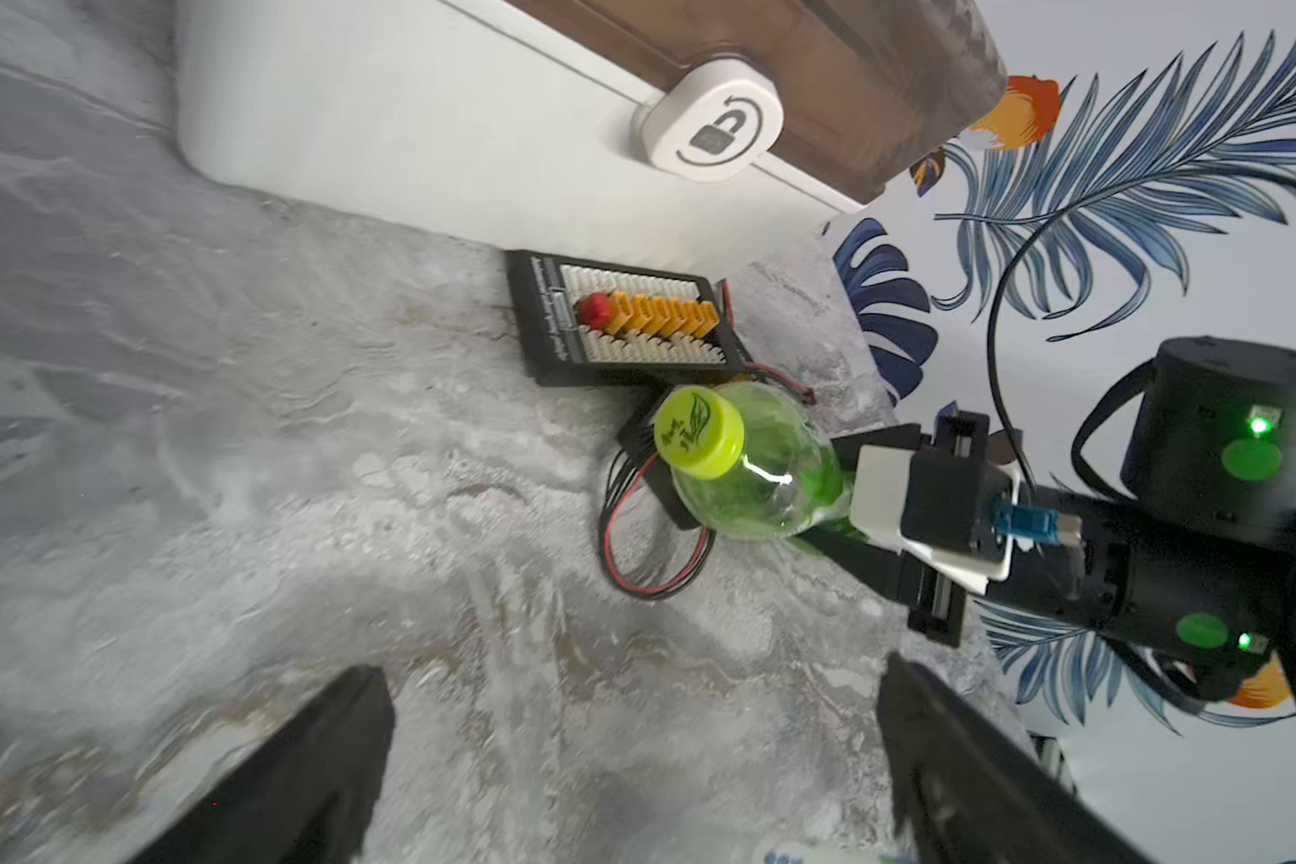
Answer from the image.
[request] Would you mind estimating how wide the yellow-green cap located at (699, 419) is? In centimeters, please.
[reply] 3.8 centimeters.
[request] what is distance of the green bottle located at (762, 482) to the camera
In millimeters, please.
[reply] 232 millimeters.
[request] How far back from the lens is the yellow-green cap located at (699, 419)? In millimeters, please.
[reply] 227 millimeters.
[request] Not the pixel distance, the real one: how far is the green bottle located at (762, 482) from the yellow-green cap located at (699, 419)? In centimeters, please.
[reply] 3.6 centimeters.
